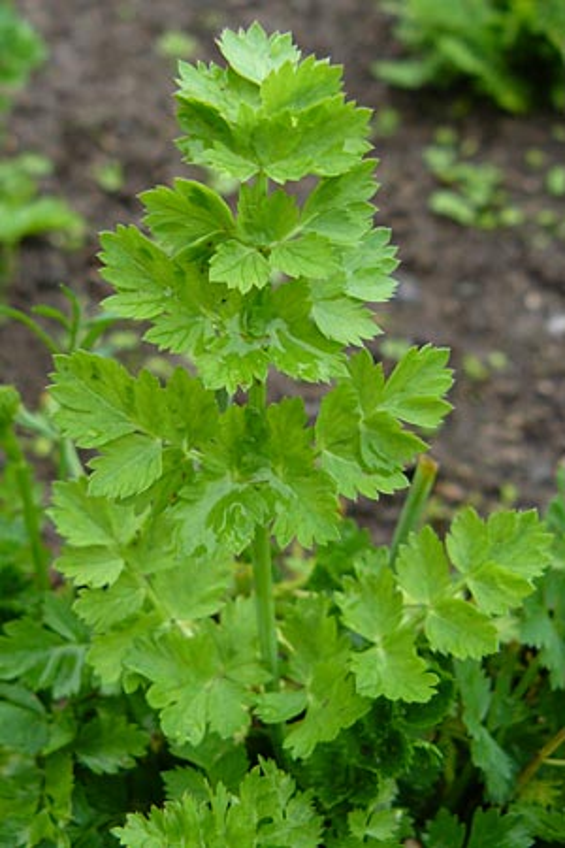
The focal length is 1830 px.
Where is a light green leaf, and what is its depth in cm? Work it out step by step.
Location: (202, 675)
Endpoints: (162, 728), (253, 609)
Size in the image = sqrt((253 - 162)^2 + (728 - 609)^2) = 150 px
True size: about 5.7 cm
Depth = focal length * true size / size in the image = 1830 * 5.7 / 150 = 69.5 cm
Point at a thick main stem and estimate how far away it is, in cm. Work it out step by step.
Location: (264, 568)
Endpoints: (257, 383), (272, 688)
Size in the image = sqrt((272 - 257)^2 + (688 - 383)^2) = 305 px
True size: about 11.8 cm
Depth = focal length * true size / size in the image = 1830 * 11.8 / 305 = 70.8 cm
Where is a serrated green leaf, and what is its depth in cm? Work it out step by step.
Location: (315, 681)
Endpoints: (307, 756), (317, 598)
Size in the image = sqrt((317 - 307)^2 + (756 - 598)^2) = 158 px
True size: about 6.1 cm
Depth = focal length * true size / size in the image = 1830 * 6.1 / 158 = 70.7 cm
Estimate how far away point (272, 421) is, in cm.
66.2
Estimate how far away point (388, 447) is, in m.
0.681
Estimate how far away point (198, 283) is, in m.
0.654
